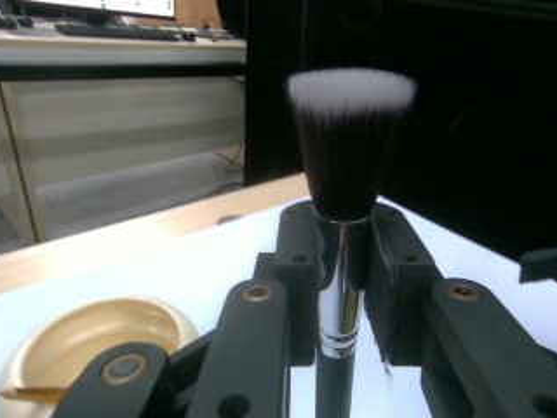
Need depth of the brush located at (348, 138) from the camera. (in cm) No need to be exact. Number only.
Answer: 8
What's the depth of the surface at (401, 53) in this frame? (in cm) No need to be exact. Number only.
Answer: 123
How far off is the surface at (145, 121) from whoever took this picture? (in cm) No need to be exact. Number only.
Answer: 160
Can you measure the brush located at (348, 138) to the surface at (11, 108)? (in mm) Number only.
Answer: 1500
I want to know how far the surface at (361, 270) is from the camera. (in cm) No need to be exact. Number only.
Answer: 9
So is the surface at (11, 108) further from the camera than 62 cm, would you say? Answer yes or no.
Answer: Yes
